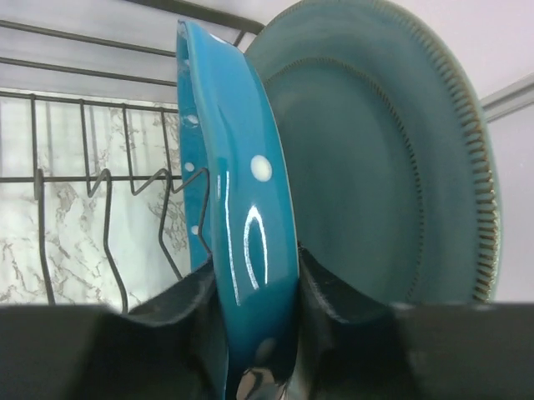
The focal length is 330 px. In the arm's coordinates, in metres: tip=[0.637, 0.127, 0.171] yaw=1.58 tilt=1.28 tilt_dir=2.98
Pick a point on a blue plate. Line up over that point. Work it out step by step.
Blue plate: pixel (229, 133)
Going straight down, the gripper lands at: (175, 283)
Error right in the picture: about -0.039 m (measured in the arm's xy plane; from this camera angle, the point appears right of the landing spot)
Error up in the picture: about 0.017 m
Picture right, in the arm's axes = (cos(yaw), sin(yaw)) = (cos(1.58), sin(1.58)) = (-0.009, 1.000)
Picture up, in the arm's axes = (-sin(yaw), cos(yaw)) = (-1.000, -0.009)
Move = error right * picture right + error up * picture up = -0.039 * (-0.009, 1.000) + 0.017 * (-1.000, -0.009) = (-0.017, -0.039) m
New position = tip + move = (0.637, 0.127) + (-0.017, -0.039) = (0.620, 0.088) m
Distance to move = sqrt((-0.017)^2 + (-0.039)^2) = 0.043 m
Lined up before the move (within 0.02 m)? 0.043 >= 0.02, so no
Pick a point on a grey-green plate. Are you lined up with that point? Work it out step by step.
Grey-green plate: pixel (379, 116)
Going straight down, the gripper lands at: (175, 283)
Error right in the picture: about 0.022 m
Error up in the picture: about 0.042 m
Picture right, in the arm's axes = (cos(yaw), sin(yaw)) = (cos(1.58), sin(1.58)) = (-0.009, 1.000)
Picture up, in the arm's axes = (-sin(yaw), cos(yaw)) = (-1.000, -0.009)
Move = error right * picture right + error up * picture up = 0.022 * (-0.009, 1.000) + 0.042 * (-1.000, -0.009) = (-0.042, 0.022) m
New position = tip + move = (0.637, 0.127) + (-0.042, 0.022) = (0.595, 0.149) m
Distance to move = sqrt((-0.042)^2 + 0.022^2) = 0.047 m
Lined up (within 0.02 m)? 0.047 >= 0.02, so no
